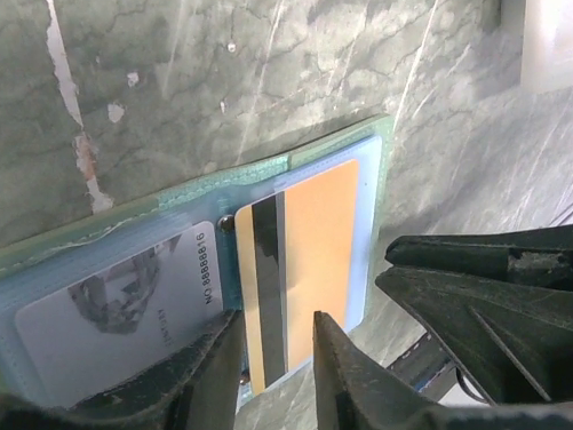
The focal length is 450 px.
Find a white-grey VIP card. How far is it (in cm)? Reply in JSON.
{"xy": [94, 333], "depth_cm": 11.5}
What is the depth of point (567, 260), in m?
0.167
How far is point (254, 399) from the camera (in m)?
0.198
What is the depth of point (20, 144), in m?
0.091
